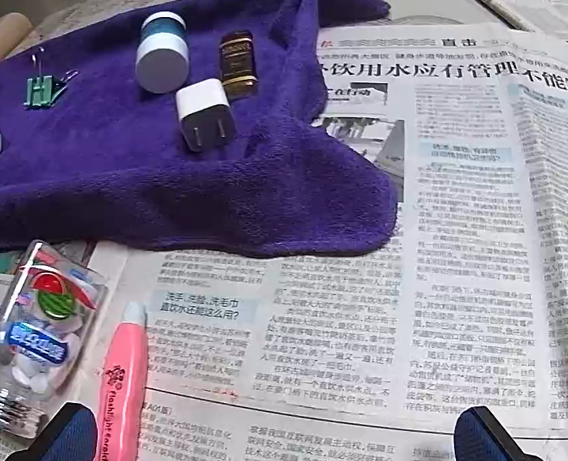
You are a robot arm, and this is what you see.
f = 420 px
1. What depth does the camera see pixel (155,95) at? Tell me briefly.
Roughly 26.8 centimeters.
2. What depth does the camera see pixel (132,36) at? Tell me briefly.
Roughly 31.9 centimeters.
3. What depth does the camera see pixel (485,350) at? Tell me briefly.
Roughly 13.6 centimeters.
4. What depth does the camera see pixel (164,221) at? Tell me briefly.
Roughly 17.9 centimeters.
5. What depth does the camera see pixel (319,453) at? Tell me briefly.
Roughly 12.6 centimeters.
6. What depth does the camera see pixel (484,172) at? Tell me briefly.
Roughly 18.3 centimeters.
